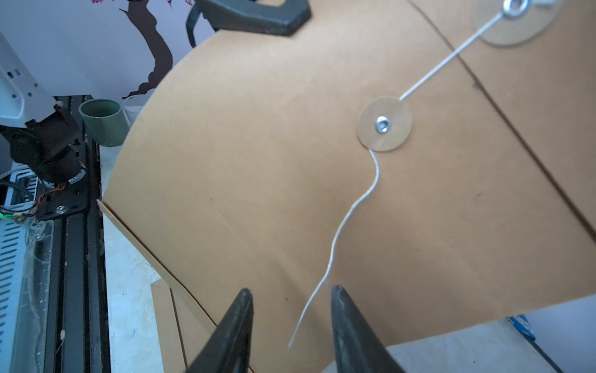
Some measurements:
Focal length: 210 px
Ignore everything else; how wide is the green cup? 94mm
